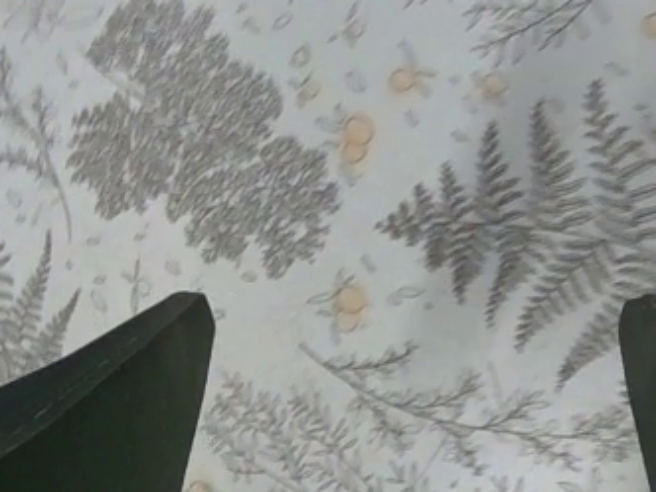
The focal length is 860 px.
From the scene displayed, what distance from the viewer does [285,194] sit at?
0.317 m

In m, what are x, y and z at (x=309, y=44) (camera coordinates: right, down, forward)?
(-0.006, -0.074, 0.315)

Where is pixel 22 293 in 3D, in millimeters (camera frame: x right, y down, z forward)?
(-123, 19, 363)

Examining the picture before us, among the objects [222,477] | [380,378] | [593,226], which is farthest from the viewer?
[222,477]

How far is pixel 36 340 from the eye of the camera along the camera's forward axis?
14.17 inches

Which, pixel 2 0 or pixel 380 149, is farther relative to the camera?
pixel 2 0

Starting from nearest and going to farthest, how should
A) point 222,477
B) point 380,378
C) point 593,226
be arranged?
point 593,226
point 380,378
point 222,477

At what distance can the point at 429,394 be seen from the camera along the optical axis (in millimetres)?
294

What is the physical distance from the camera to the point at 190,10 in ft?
1.101

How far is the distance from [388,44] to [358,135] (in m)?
0.034

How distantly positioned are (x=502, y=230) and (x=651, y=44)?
0.078 m

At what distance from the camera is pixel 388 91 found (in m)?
0.302

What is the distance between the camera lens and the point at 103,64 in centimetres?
35.1

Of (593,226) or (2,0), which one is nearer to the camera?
(593,226)

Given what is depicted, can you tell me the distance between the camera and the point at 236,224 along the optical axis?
1.067 feet

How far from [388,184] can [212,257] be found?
0.244ft

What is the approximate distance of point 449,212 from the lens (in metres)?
0.292

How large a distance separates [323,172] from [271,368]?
7.4cm

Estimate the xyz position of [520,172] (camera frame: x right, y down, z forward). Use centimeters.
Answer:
(6.5, -2.5, 28.3)

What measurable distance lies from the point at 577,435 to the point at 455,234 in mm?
78

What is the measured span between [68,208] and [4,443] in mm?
281

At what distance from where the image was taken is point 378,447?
301 millimetres

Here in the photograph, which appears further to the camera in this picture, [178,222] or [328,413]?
[178,222]
